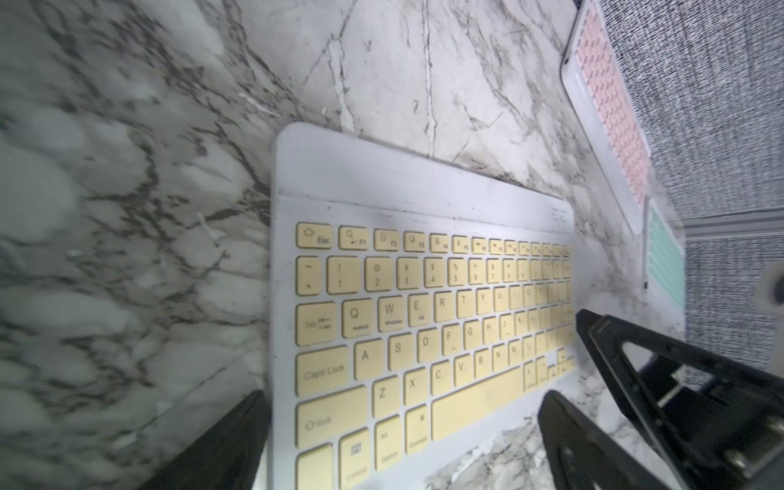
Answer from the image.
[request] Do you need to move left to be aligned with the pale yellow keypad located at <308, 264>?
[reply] yes
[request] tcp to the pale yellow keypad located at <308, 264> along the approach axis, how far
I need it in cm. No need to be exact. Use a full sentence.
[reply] To be level with the pale yellow keypad located at <308, 264>, the gripper must still advance 3 cm.
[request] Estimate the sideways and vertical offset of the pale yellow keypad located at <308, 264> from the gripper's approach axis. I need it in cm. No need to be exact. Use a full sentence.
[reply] To line the gripper up with the pale yellow keypad located at <308, 264> in its own frame, it should move 3 cm to the left and 4 cm up.
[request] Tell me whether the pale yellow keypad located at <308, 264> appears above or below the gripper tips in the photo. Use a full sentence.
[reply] In the photo, the pale yellow keypad located at <308, 264> is above the gripper tips.
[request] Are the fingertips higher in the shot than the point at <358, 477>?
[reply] Yes.
